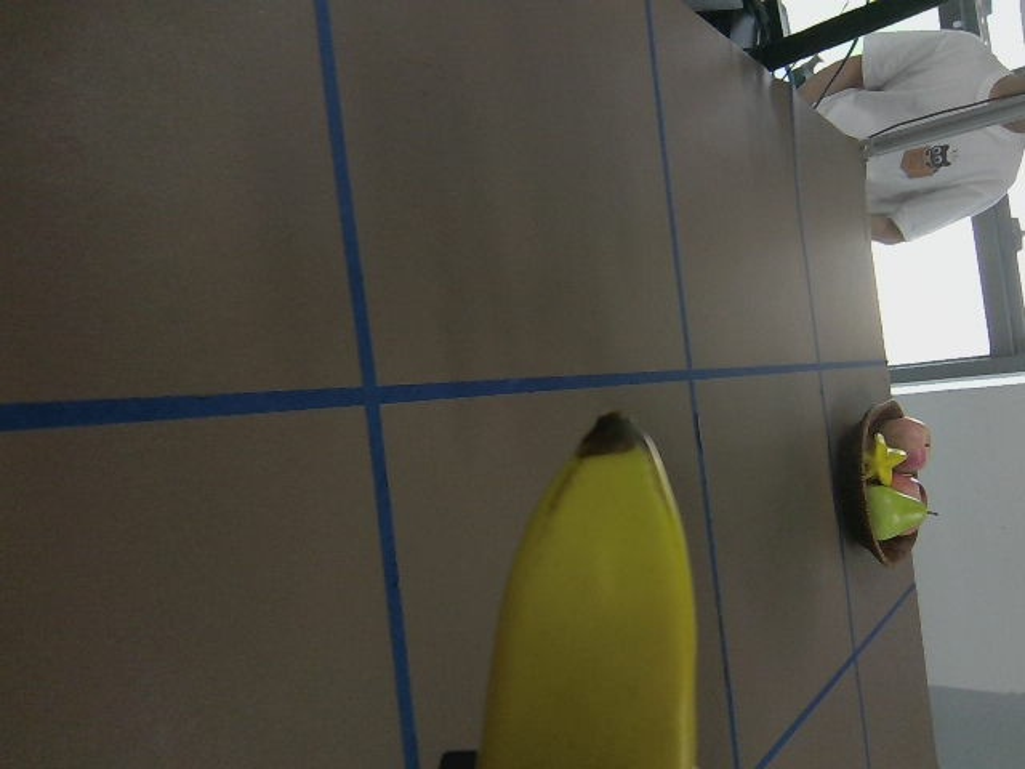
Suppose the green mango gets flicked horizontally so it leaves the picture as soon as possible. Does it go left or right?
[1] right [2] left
[1] right
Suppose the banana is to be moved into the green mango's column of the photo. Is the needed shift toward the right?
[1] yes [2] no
[1] yes
